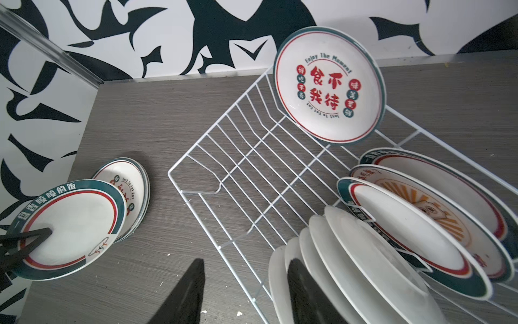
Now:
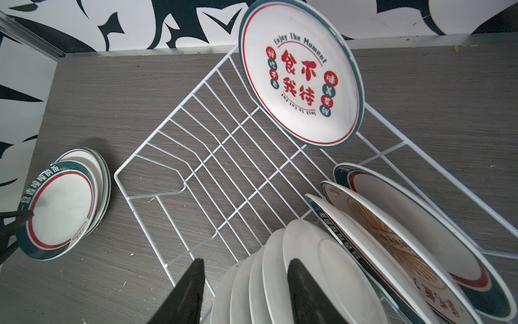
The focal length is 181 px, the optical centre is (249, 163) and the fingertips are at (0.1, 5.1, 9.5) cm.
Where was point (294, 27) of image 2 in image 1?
[324, 48]
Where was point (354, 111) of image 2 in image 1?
[377, 108]
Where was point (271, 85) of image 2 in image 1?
[298, 96]
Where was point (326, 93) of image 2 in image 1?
[350, 97]
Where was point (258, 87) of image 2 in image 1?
[286, 100]
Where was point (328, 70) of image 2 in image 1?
[352, 78]
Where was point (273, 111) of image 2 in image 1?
[299, 118]
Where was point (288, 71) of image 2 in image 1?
[315, 83]
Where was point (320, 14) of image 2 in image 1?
[350, 36]
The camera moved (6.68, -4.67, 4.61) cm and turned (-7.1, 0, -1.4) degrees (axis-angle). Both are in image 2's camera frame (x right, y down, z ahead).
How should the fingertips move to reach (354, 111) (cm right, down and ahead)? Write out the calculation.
Same point in image 1: (377, 108)
Lens distortion: small
With the camera's turn undone = (377, 108) rotated by (7.1, 0, 1.4) degrees = (385, 86)
Parallax in x = 385 - 354 = 31 px
Pixels from centre = 385 - 249 = 136 px
Depth = (focal length · move right - pixels from centre · move ahead) / parallax = (181 · 6.68 - 136 · 4.61) / 31 = (1209.08 - 626.96) / 31 = 582.12 / 31 = 18.8 cm
Right of the camera ≈ 11.0 cm
Down from the camera ≈ -5.1 cm
Offset = (right, down, depth) - fingertips = (11.0, -5.1, 18.8) - (0.1, 5.1, 9.5) = (10.9, -10.2, 9.3) cm
Is that point where the fingertips would close? no
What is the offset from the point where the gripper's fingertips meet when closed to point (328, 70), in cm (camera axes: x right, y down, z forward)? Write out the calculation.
Same point in image 1: (352, 78)
Lens distortion: small
With the camera's turn undone = (352, 78) rotated by (7.1, 0, 1.4) degrees = (362, 52)
Parallax in x = 362 - 328 = 34 px
Pixels from centre = 362 - 249 = 113 px
Depth = (focal length · move right - pixels from centre · move ahead) / parallax = (181 · 6.68 - 113 · 4.61) / 34 = (1209.08 - 520.93) / 34 = 688.15 / 34 = 20.2 cm
Right of the camera ≈ 8.8 cm
Down from the camera ≈ -9.8 cm
Offset = (right, down, depth) - fingertips = (8.8, -9.8, 20.2) - (0.1, 5.1, 9.5) = (8.7, -14.9, 10.7) cm
Is that point where the fingertips would close? no
